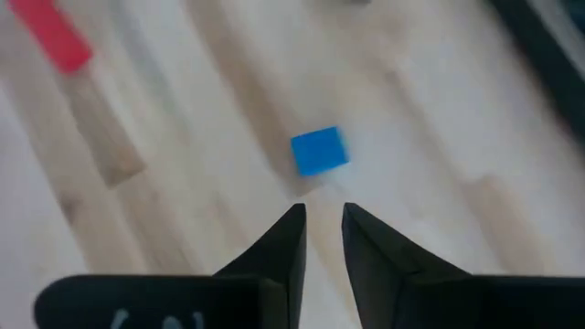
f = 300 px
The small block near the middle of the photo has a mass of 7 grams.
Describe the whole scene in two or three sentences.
A small blue block sits on a pale wood-patterned surface, just beyond the two dark fingers of a gripper. A red object is partly visible at the top left, and a dark strip runs along the right side. The picture is somewhat blurry.

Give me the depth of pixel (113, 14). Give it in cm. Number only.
25.9

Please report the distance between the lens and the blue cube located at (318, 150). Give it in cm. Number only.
24.0

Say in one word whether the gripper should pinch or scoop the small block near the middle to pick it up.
Pinch

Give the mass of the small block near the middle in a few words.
7 grams

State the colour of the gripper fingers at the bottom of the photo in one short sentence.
The gripper fingers are black.

